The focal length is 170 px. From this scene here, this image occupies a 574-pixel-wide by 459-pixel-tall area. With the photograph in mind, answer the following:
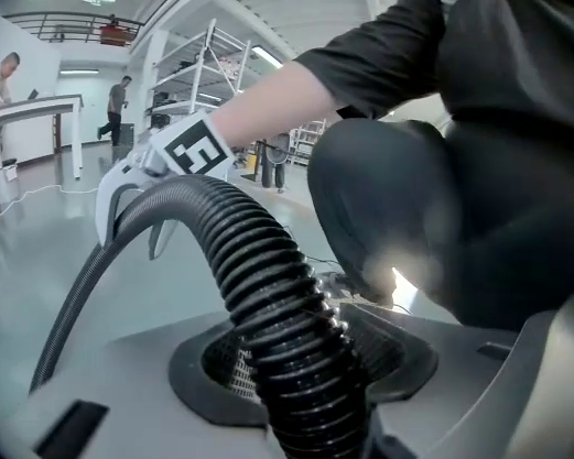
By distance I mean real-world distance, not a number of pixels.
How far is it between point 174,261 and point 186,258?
4.4 cm

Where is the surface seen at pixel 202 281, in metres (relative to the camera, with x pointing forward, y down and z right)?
(0.488, 0.163, -0.268)

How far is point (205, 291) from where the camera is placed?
459mm

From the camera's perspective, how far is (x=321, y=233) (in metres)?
0.95

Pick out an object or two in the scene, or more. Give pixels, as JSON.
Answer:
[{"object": "hose", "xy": [269, 297]}]

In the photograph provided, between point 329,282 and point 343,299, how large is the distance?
0.230 ft

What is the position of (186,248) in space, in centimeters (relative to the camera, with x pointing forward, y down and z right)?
(59.9, 7.4, -39.0)

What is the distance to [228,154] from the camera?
179 millimetres

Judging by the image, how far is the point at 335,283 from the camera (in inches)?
19.47

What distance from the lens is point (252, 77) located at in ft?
12.81

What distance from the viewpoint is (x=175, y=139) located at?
0.461 ft

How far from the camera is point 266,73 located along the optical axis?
12.457 feet

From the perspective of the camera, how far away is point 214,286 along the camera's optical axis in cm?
48.3
